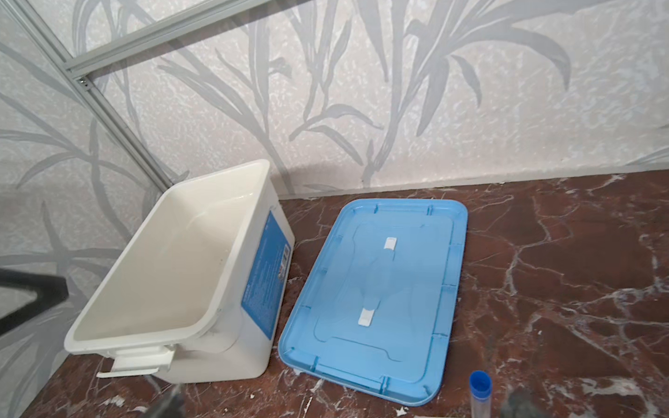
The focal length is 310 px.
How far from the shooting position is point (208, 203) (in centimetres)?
63.5

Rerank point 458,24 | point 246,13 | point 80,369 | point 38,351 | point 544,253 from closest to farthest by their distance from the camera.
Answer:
point 544,253 < point 458,24 < point 246,13 < point 80,369 < point 38,351

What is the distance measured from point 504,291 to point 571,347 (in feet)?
0.316

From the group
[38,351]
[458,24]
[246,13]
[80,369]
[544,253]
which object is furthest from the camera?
[38,351]

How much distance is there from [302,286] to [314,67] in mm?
379

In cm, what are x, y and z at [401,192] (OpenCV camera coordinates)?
(13.8, -3.0, 65.2)

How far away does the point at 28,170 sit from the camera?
26.74 inches

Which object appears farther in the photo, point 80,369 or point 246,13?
point 80,369

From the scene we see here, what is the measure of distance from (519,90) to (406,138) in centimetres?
20.1

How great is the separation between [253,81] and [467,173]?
0.467m

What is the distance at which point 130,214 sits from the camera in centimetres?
85.9

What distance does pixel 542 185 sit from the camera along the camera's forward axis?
54.4 centimetres

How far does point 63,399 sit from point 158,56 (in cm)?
64.7

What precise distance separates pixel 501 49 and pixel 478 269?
1.042ft

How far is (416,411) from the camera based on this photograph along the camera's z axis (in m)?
0.370

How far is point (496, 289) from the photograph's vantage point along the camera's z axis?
443mm

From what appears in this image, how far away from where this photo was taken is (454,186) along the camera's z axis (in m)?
0.614

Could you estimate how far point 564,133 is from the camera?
54.1cm

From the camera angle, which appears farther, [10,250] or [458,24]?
[10,250]

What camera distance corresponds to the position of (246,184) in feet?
1.947

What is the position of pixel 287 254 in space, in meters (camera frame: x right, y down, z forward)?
(-0.089, 0.083, 0.602)

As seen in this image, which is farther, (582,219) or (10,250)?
(10,250)

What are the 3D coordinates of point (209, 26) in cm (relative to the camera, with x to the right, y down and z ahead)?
(-23.0, -31.4, 60.4)
